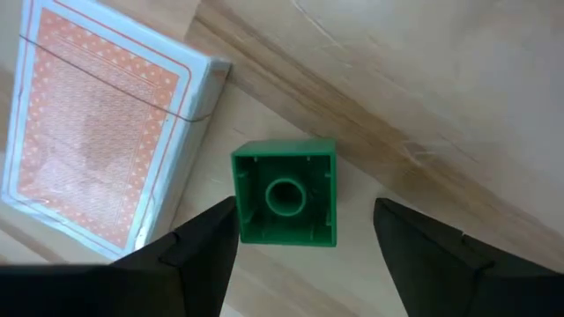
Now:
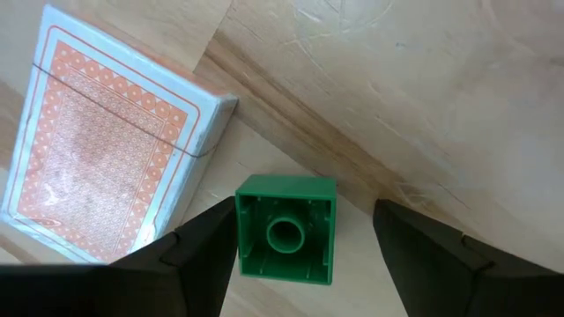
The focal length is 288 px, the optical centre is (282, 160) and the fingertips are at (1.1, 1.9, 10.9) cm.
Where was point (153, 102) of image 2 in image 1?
[143, 66]
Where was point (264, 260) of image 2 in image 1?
[266, 224]
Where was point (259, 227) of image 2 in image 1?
[259, 192]
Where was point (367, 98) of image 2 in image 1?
[365, 52]
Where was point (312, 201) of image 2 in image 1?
[311, 158]
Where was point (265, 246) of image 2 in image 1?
[266, 209]
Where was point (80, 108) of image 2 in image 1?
[70, 79]
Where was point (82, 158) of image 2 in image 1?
[76, 131]
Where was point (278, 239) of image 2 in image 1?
[279, 201]
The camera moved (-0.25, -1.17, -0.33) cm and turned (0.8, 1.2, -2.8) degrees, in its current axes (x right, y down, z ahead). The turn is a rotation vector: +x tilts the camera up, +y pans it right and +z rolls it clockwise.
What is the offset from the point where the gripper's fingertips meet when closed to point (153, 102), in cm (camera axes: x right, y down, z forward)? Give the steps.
In image 1: (143, 66)
Lens distortion: small
With the camera's turn undone = (143, 66) rotated by (-0.8, -1.2, 2.8) degrees = (141, 63)
Parallax in y = 63 - 102 = -39 px
Pixels from centre = 63 - 160 = -97 px
Depth = (focal length * move down - pixels from centre * move ahead) / parallax = (288 * (-1.17) - (-97) * (-0.33)) / (-39) = (-336.96 - 32.01) / (-39) = -368.97 / (-39) = 9.5 cm
Right of the camera = (x - centre x) * depth / focal length = (153 - 282) * 9.5 / 288 = -4.3 cm
Down from the camera = (y - centre y) * depth / focal length = (102 - 160) * 9.5 / 288 = -1.9 cm
From the fingertips = (right, down, depth) - fingertips = (-4.3, -1.9, 9.5) - (1.1, 1.9, 10.9) = (-5.4, -3.8, -1.4) cm
Between the fingers? no
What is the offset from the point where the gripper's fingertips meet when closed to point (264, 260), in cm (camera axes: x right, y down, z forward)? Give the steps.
In image 1: (266, 224)
Lens distortion: small
With the camera's turn undone = (266, 224) rotated by (-0.8, -1.2, 2.8) degrees = (257, 227)
Parallax in y = 227 - 260 = -33 px
Pixels from centre = 227 - 160 = 67 px
Depth = (focal length * move down - pixels from centre * move ahead) / parallax = (288 * (-1.17) - 67 * (-0.33)) / (-33) = (-336.96 - (-22.11)) / (-33) = -314.85 / (-33) = 9.5 cm
Right of the camera = (x - centre x) * depth / focal length = (264 - 282) * 9.5 / 288 = -0.6 cm
Down from the camera = (y - centre y) * depth / focal length = (260 - 160) * 9.5 / 288 = 3.3 cm
From the fingertips = (right, down, depth) - fingertips = (-0.6, 3.3, 9.5) - (1.1, 1.9, 10.9) = (-1.7, 1.4, -1.4) cm
Between the fingers? yes
